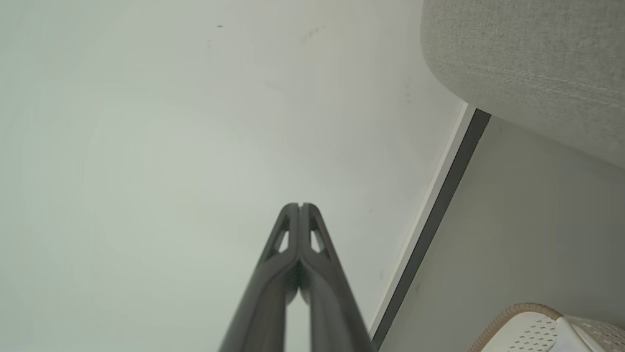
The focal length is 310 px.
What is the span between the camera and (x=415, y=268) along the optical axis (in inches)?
32.28

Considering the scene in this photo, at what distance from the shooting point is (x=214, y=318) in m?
0.832

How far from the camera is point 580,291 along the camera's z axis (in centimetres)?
44.7

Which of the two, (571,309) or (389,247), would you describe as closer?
(571,309)

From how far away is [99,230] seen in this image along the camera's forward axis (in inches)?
27.19

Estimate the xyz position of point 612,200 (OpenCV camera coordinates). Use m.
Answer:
(0.439, 0.036, 0.432)

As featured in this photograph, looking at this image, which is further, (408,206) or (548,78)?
(408,206)

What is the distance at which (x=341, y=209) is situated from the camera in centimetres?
73.4

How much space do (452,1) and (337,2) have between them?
1.061 ft

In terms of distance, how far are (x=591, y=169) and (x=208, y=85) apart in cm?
68.1

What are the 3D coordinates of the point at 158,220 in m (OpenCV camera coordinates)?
(-0.367, 0.106, 0.698)

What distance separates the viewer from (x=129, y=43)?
0.556m

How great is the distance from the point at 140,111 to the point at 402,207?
2.047ft

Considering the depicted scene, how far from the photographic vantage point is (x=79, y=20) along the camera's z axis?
1.742ft

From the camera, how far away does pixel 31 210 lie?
0.650 metres

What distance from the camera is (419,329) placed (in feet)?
2.660

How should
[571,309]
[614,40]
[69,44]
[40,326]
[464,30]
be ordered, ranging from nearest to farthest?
[614,40] → [464,30] → [571,309] → [69,44] → [40,326]

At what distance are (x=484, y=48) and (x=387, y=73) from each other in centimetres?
37.8

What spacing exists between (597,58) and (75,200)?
85.9 cm

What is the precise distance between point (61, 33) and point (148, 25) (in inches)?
6.38

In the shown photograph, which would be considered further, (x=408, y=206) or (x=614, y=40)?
(x=408, y=206)

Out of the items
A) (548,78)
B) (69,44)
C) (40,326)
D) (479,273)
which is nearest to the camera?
(548,78)

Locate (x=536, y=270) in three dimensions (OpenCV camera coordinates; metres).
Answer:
(0.398, 0.167, 0.526)
